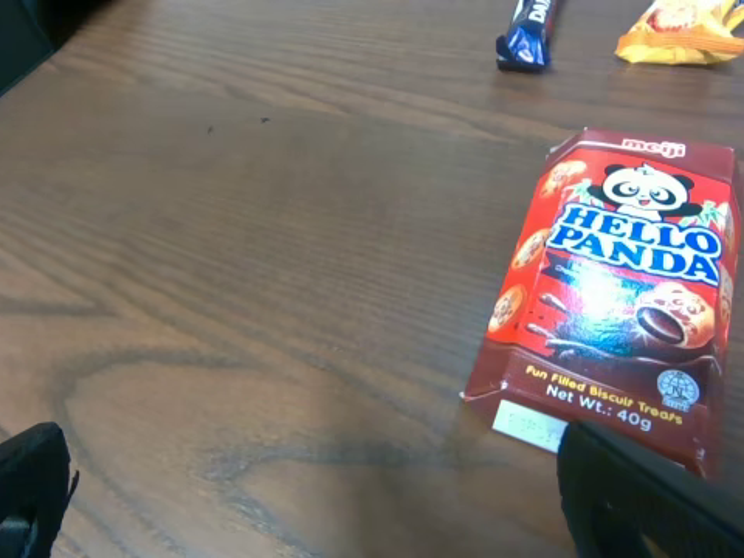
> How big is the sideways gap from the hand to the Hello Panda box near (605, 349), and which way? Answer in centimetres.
Around 9.9 centimetres right.
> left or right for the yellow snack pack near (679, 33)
Going by the photo, right.
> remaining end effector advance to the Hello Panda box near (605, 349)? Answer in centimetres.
It's 7.0 centimetres.
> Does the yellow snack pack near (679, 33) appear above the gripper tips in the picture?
Yes.
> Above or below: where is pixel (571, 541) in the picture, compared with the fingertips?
In the picture, pixel (571, 541) is below the fingertips.
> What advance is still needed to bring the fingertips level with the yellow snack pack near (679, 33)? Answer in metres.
0.252 metres ahead.
